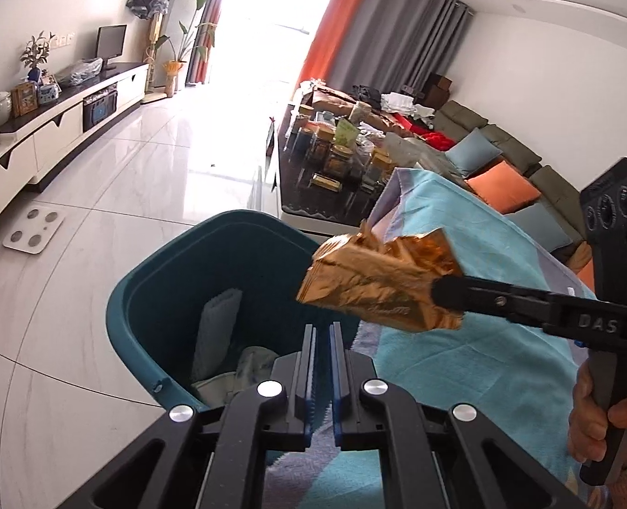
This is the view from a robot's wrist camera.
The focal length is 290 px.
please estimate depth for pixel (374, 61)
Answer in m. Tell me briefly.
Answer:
Around 2.84 m.
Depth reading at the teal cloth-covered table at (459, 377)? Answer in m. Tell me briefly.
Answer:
Roughly 0.14 m from the viewpoint.
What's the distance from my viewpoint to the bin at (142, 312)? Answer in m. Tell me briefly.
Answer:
Maybe 0.19 m.
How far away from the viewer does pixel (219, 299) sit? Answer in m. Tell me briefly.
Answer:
That's 0.28 m.
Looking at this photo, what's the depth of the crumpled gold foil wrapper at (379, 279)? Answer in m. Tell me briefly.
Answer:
Roughly 0.14 m from the viewpoint.
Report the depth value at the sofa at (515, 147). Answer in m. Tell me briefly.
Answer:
1.72 m from the camera.
